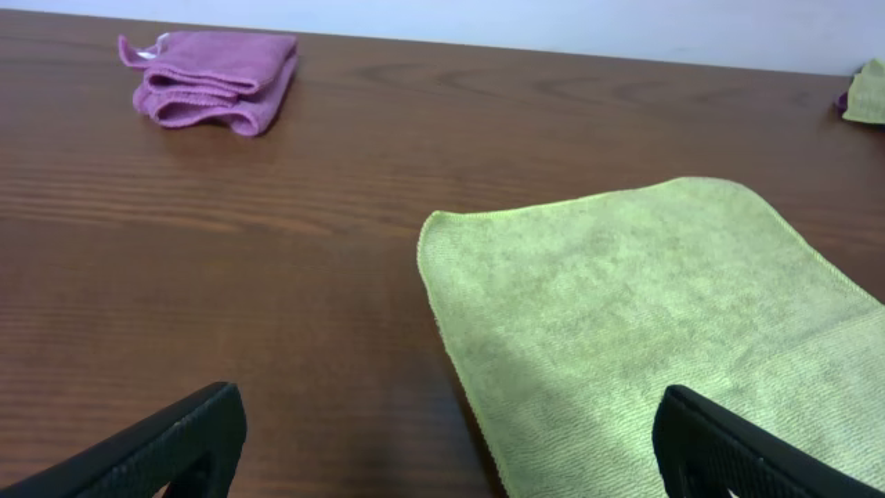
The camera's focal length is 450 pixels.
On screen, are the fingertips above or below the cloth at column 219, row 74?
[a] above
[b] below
[b]
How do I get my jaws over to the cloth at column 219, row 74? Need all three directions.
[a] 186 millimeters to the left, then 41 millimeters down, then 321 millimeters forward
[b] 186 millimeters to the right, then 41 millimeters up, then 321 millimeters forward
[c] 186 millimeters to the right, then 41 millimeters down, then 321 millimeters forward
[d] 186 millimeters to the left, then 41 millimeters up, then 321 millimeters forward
[d]
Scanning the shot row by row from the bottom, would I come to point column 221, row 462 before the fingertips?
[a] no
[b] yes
[b]
